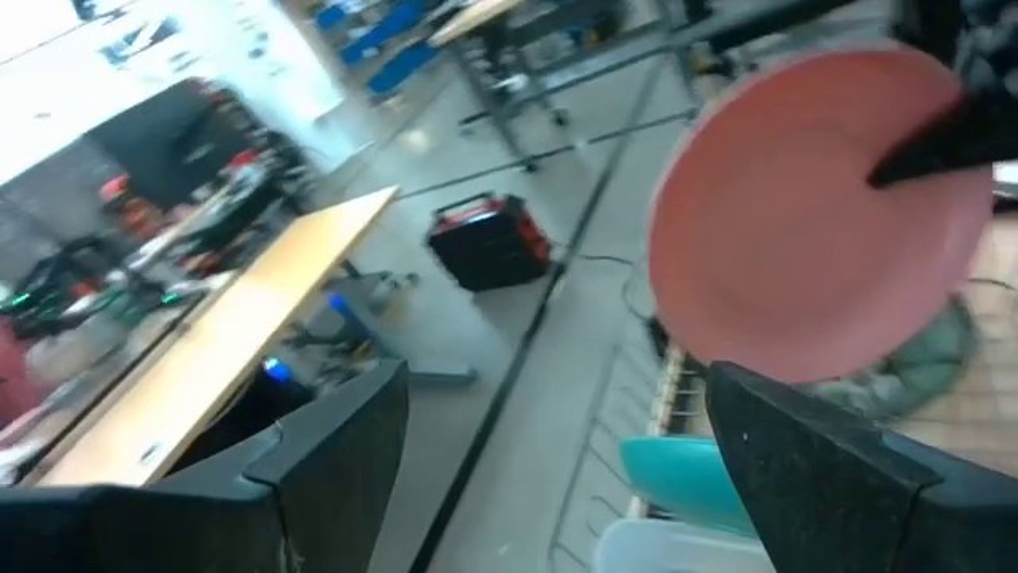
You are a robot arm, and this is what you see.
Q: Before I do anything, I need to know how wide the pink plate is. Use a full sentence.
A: Side to side, the width of the pink plate is about 17.6 centimetres.
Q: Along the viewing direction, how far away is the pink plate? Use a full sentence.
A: Measured from the camera, the pink plate is 32.5 centimetres away.
